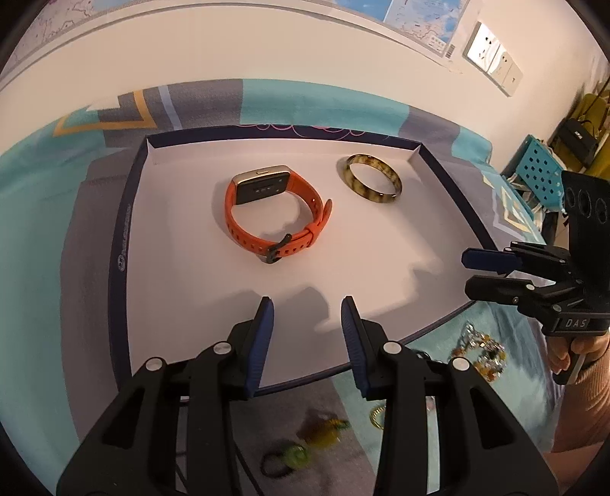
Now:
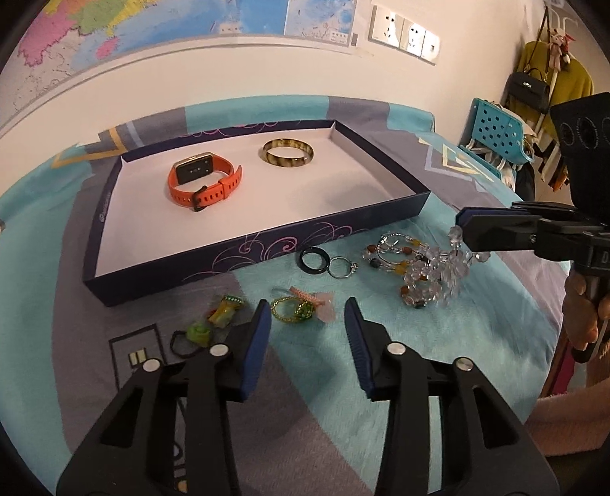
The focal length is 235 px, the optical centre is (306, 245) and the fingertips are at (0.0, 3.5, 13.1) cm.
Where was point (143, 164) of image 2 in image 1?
[179, 153]
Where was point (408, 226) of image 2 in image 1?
[482, 312]
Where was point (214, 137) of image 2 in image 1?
[284, 135]
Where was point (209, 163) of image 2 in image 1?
[283, 182]
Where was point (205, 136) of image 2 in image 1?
[273, 131]
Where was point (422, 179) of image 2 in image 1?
[497, 244]
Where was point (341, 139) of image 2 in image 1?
[424, 168]
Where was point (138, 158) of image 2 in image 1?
[172, 145]
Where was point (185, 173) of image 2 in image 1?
[248, 192]
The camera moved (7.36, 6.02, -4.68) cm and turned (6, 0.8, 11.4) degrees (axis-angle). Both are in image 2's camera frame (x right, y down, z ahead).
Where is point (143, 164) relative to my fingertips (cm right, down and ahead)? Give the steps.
Match in image 1: (179, 153)
Lens distortion: too large to triangulate
Depth ≈ 21.6 cm
Right of the camera ≈ -19.3 cm
Down from the camera ≈ -9.6 cm
From the fingertips = (right, down, depth) − fingertips = (-19.3, -9.6, 21.6) − (0.0, 3.5, 13.1) = (-19.3, -13.1, 8.5) cm
If I closed now, would that point be between the fingertips? no
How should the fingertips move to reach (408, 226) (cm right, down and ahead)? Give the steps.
Match in image 1: (482, 312)
Lens distortion: too large to triangulate
Depth ≈ 21.1 cm
Right of the camera ≈ 9.9 cm
Down from the camera ≈ -1.9 cm
From the fingertips = (right, down, depth) − fingertips = (9.9, -1.9, 21.1) − (0.0, 3.5, 13.1) = (9.9, -5.4, 8.0) cm
If I closed now, would that point be between the fingertips? no
